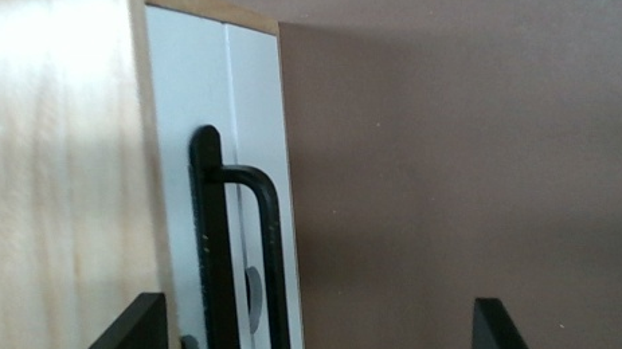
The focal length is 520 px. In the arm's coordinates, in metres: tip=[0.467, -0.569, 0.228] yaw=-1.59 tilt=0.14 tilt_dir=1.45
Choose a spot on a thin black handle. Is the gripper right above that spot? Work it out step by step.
Thin black handle: pixel (207, 164)
Spot straight below the gripper: (383, 188)
Gap right in the picture ~ -0.069 m
Gap up in the picture ~ 0.041 m
Picture right, in the arm's axes = (cos(yaw), sin(yaw)) = (cos(-1.59), sin(-1.59)) = (-0.019, -1.000)
Picture up, in the arm's axes = (-sin(yaw), cos(yaw)) = (1.000, -0.019)
Move = gap right * picture right + gap up * picture up = -0.069 * (-0.019, -1.000) + 0.041 * (1.000, -0.019) = (0.042, 0.068) m
Target = tip + move = (0.467, -0.569) + (0.042, 0.068) = (0.509, -0.501) m
Distance to move = sqrt(0.042**2 + 0.068**2) = 0.080 m
Lined up (within 0.02 m)? 0.080 >= 0.02, so no
